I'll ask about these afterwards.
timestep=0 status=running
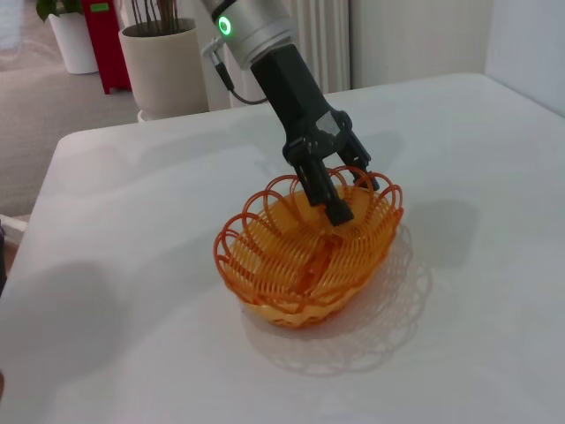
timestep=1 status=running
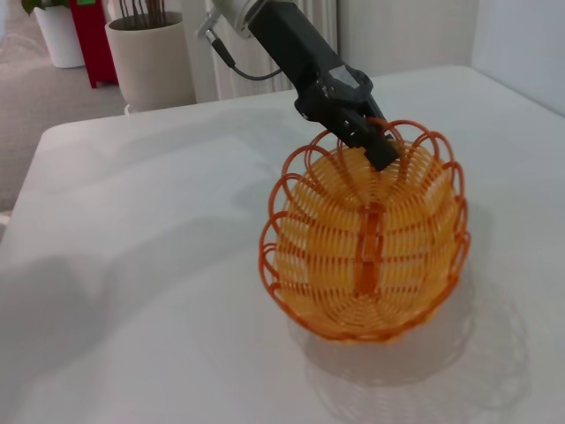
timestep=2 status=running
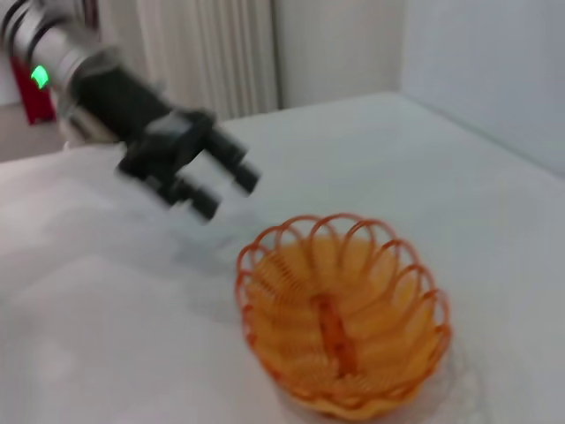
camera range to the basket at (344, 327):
13.6 in
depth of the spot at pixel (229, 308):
15.1 in
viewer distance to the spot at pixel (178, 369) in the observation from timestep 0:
13.0 in
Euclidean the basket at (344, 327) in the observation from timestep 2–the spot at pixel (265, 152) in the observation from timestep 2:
12.6 in
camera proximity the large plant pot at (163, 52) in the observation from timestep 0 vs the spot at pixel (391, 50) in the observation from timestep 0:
The spot at pixel (391, 50) in the observation from timestep 0
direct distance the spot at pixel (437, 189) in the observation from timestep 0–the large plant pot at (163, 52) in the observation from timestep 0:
48.1 in
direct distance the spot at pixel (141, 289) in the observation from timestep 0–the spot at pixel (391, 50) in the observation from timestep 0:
35.3 in
